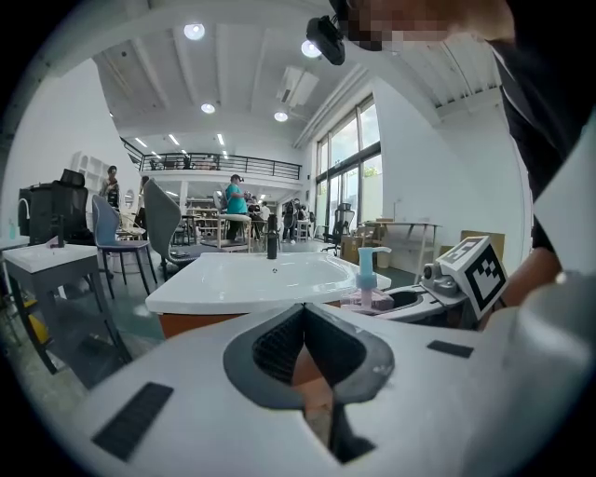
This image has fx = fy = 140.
I need the depth offset of the point at (289, 145) relative to the point at (321, 104), please. Roughly is fine. Say it as you would aloud.
=> Seven feet.
how about the point at (426, 253), is it farther than 3 feet from the camera
Return a boolean.
=> True
Could you estimate how far the point at (210, 162) is from the camera? Roughly is fine. Say it as you would aloud.
=> Sixteen feet.
Distance of the point at (307, 129) from camera < 10 feet? Return a boolean.
=> False
Please compute the straight-line distance between the point at (318, 158) and the point at (426, 253). Roughly is fine. Say it as you would aloud.
=> Seventeen feet.
Could you estimate how far the point at (318, 158) is from the camera? Roughly is fine. Say it as you would aloud.
=> Eighteen feet.
Depth of the point at (178, 165) from the viewer? Roughly is fine. Say it as you would aloud.
=> Fourteen feet.
How far would I have to move to get from the point at (289, 145) to the point at (178, 165) in a straight line? Roughly is fine. Say it as you would aloud.
=> Sixteen feet.
